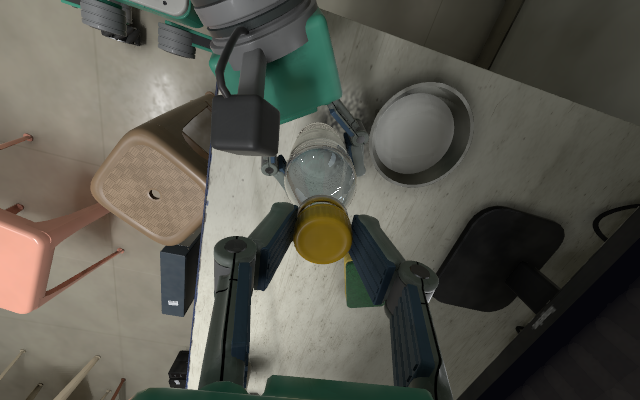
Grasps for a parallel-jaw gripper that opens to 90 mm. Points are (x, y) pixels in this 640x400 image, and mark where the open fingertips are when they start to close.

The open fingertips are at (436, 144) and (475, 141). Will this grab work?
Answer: Yes

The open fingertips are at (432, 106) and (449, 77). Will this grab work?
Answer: Yes

